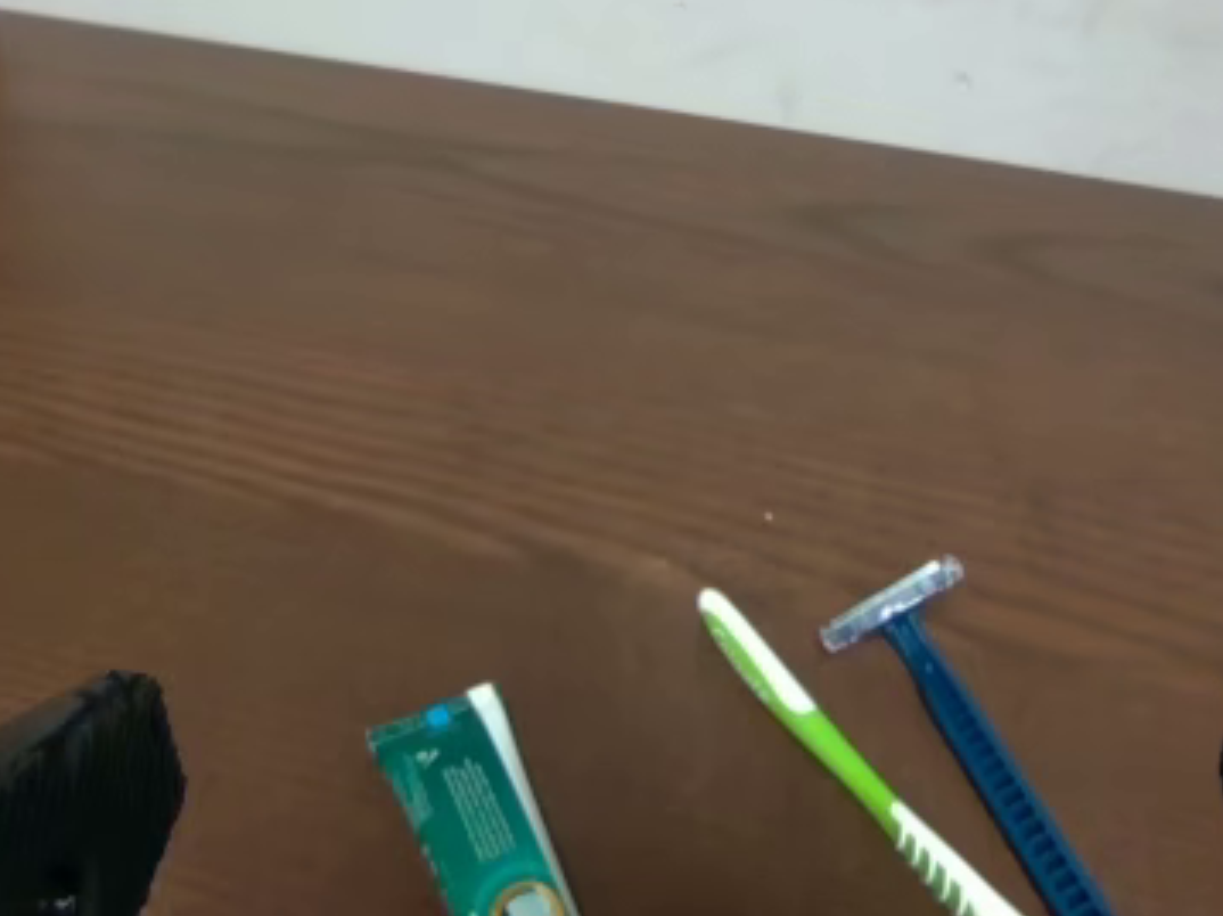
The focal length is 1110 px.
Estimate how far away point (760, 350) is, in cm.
43.6
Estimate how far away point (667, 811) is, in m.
0.268
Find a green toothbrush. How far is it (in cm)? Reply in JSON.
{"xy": [965, 893], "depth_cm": 24.5}
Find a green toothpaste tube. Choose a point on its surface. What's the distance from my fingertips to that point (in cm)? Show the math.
Where the fingertips would meet: pixel (663, 723), depth: about 9.5 cm
Green toothpaste tube: pixel (449, 757), depth: about 26.4 cm
Forward = object depth - fingertip depth = 26.4 - 9.5 = 16.9 cm
Right of the fingertips: about -5.3 cm
Down from the fingertips: about 6.8 cm
Straight-line distance = sqrt(forward^2 + right^2 + down^2) = sqrt(16.9^2 + (-5.3)^2 + 6.8^2) = 19.0 cm
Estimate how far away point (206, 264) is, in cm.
45.4
